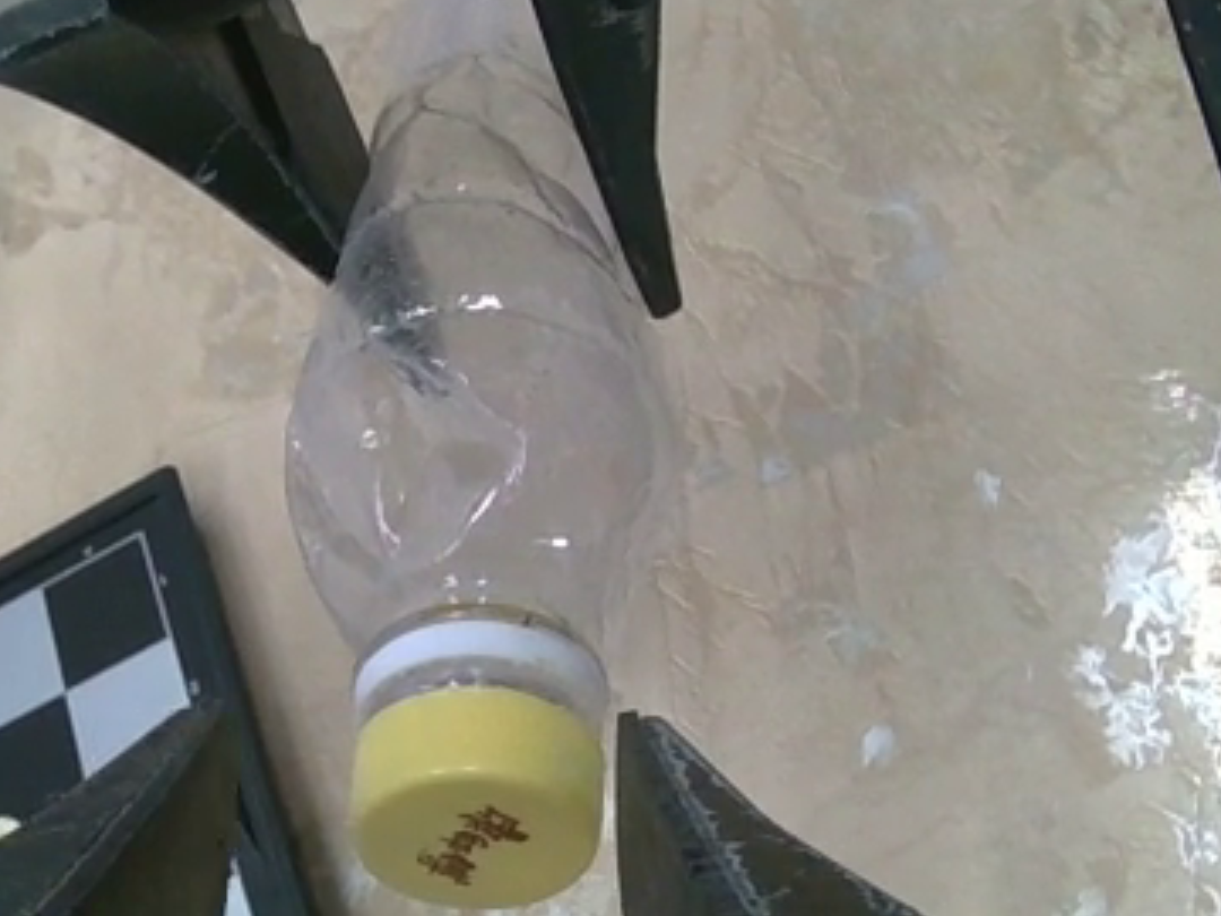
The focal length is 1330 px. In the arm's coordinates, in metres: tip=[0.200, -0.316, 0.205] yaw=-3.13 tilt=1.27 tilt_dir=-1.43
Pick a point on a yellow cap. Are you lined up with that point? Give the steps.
Yellow cap: pixel (476, 778)
Where the gripper would land if lowered straight down: (420, 751)
Error right in the picture ≈ 0.007 m
Error up in the picture ≈ -0.004 m
Picture right, in the arm's axes = (cos(yaw), sin(yaw)) = (cos(-3.13), sin(-3.13)) = (-1.000, -0.012)
Picture up, in the arm's axes = (-sin(yaw), cos(yaw)) = (0.012, -1.000)
Move = error right × picture right + error up × picture up = 0.007 × (-1.000, -0.012) + (-0.004) × (0.012, -1.000) = (-0.007, 0.004) m
New position = tip + move = (0.200, -0.316) + (-0.007, 0.004) = (0.193, -0.312) m
Length of the move = √((-0.007)² + 0.004²) = 0.008 m
Lined up (within 0.02 m)? 0.008 < 0.02, so yes
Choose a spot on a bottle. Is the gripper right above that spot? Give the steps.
Bottle: pixel (476, 439)
Where the gripper would land if lowered straight down: (420, 751)
Error right in the picture ≈ 0.003 m
Error up in the picture ≈ 0.042 m
Picture right, in the arm's axes = (cos(yaw), sin(yaw)) = (cos(-3.13), sin(-3.13)) = (-1.000, -0.012)
Picture up, in the arm's axes = (-sin(yaw), cos(yaw)) = (0.012, -1.000)
Move = error right × picture right + error up × picture up = 0.003 × (-1.000, -0.012) + 0.042 × (0.012, -1.000) = (-0.002, -0.042) m
New position = tip + move = (0.200, -0.316) + (-0.002, -0.042) = (0.198, -0.358) m
Length of the move = √((-0.002)² + (-0.042)²) = 0.042 m
Lined up (within 0.02 m)? 0.042 ≥ 0.02, so no
